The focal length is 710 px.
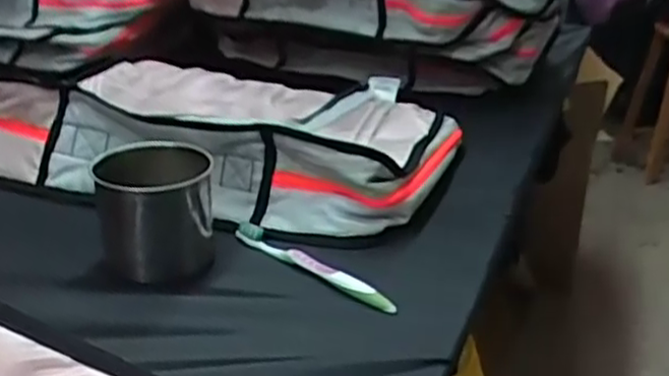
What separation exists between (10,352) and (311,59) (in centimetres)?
91.7

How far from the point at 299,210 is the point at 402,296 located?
15.8 cm

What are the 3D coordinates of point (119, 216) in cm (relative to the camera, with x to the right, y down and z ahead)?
(-17.5, 2.4, 58.2)

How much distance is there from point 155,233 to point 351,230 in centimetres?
18.1

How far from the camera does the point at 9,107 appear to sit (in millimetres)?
771

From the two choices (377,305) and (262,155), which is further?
(262,155)

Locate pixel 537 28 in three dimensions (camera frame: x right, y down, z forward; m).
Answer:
(0.322, -0.253, 1.134)

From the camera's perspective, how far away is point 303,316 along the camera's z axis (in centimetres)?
56.7

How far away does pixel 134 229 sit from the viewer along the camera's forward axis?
0.584m

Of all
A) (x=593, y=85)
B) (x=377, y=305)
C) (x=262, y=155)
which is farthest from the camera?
(x=593, y=85)

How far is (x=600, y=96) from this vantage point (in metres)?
1.787

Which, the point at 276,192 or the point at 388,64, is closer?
the point at 276,192

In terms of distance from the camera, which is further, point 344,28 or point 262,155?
point 344,28

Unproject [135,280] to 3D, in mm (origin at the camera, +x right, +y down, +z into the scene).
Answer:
(-168, 79, 602)

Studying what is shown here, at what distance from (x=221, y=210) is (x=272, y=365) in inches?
9.40

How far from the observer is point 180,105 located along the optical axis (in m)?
0.940

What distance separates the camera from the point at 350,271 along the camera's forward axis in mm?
597

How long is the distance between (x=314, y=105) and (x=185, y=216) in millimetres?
409

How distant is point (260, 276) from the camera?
2.055ft

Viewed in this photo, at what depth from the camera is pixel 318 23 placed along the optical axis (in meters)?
1.115

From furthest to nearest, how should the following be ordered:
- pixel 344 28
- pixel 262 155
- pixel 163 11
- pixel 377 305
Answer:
pixel 163 11 → pixel 344 28 → pixel 262 155 → pixel 377 305

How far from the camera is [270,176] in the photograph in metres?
0.690

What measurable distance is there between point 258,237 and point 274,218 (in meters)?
0.032
